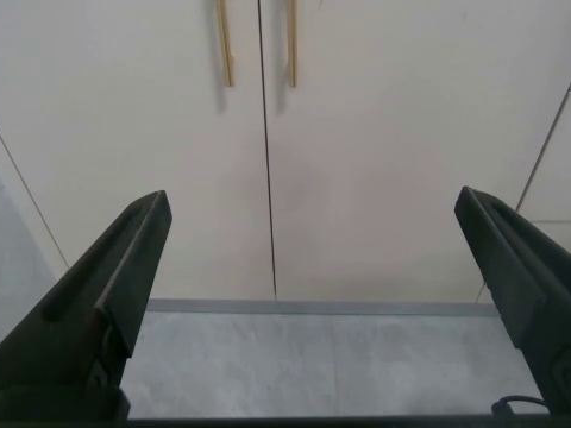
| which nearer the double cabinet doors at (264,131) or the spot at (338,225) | The double cabinet doors at (264,131) |
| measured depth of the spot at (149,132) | 511 millimetres |
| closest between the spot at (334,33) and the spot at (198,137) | The spot at (334,33) |
